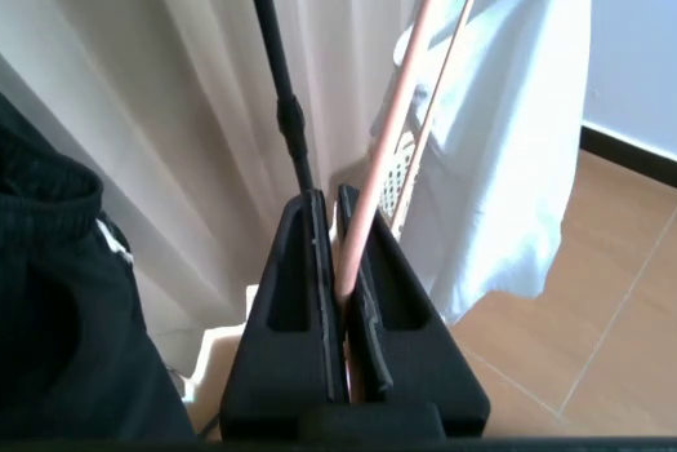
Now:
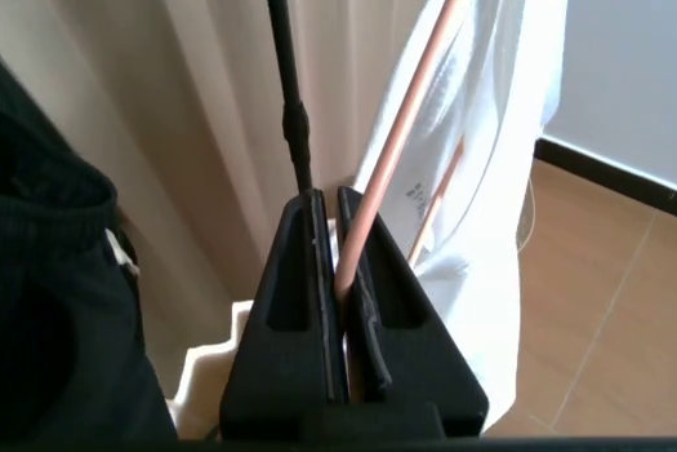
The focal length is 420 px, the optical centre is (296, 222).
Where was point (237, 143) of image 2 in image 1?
[243, 131]
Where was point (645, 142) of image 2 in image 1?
[675, 122]
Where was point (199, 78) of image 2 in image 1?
[200, 68]
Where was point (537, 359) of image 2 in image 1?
[547, 346]
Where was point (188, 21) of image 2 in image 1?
[187, 13]
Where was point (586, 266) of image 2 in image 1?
[604, 252]
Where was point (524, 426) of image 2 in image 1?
[529, 412]
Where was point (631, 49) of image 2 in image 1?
[662, 23]
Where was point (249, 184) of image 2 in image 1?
[256, 170]
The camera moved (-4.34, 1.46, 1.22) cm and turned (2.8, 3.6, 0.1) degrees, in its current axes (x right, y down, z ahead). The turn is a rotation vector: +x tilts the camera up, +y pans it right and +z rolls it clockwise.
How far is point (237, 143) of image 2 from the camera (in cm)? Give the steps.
In image 1: (243, 131)
Lens distortion: small
Without the rotation = (243, 131) rotated by (-2.8, -3.6, -0.1) degrees = (216, 152)
Shift in x = 216 - 237 = -21 px
Pixels from centre = 216 - 296 = -80 px
Depth = (focal length * move right - pixels from centre * move ahead) / shift = (420 * (-4.34) - (-80) * 1.22) / (-21) = (-1822.8 - (-97.6)) / (-21) = -1725.2 / (-21) = 82.2 cm
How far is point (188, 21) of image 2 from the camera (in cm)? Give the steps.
In image 1: (187, 13)
Lens distortion: small
Without the rotation = (187, 13) rotated by (-2.8, -3.6, -0.1) degrees = (161, 35)
Shift in x = 161 - 188 = -27 px
Pixels from centre = 161 - 296 = -135 px
Depth = (focal length * move right - pixels from centre * move ahead) / shift = (420 * (-4.34) - (-135) * 1.22) / (-27) = (-1822.8 - (-164.7)) / (-27) = -1658.1 / (-27) = 61.4 cm
